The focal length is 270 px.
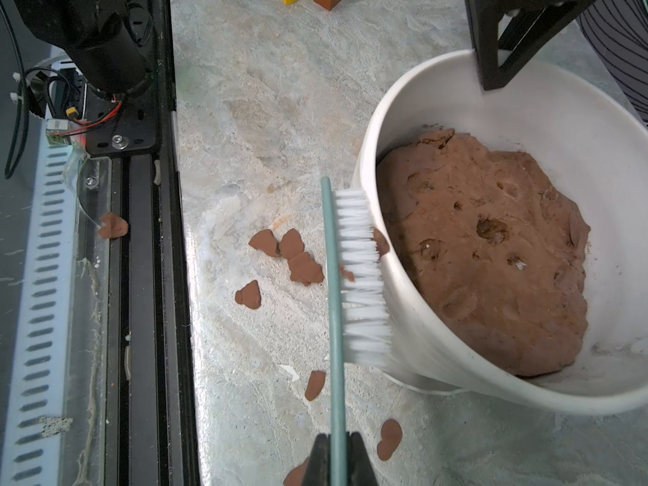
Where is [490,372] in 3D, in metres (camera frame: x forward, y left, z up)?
(0.106, -0.066, -0.047)

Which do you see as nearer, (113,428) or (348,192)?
(348,192)

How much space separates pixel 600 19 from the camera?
1.393 feet

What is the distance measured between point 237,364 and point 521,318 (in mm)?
229

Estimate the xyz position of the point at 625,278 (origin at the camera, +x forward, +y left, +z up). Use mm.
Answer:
(167, -191, -21)

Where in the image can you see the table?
[259,126]

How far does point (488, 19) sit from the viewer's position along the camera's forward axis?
14.1 cm

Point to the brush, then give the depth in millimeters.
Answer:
[359, 278], 108 millimeters

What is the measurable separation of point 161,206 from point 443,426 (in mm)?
346

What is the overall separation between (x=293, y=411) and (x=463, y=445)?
0.551 feet

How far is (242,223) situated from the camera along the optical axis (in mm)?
284

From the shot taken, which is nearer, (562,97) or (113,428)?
(562,97)

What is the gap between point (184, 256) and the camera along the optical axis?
27.3 centimetres

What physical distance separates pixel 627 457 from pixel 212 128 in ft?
1.809

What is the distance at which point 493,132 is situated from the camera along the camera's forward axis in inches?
8.01

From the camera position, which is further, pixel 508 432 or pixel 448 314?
pixel 508 432

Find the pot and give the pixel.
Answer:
(442, 97)

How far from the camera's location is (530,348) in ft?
0.504

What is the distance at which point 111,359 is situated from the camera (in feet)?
0.800

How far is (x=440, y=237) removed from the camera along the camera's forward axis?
0.169 meters
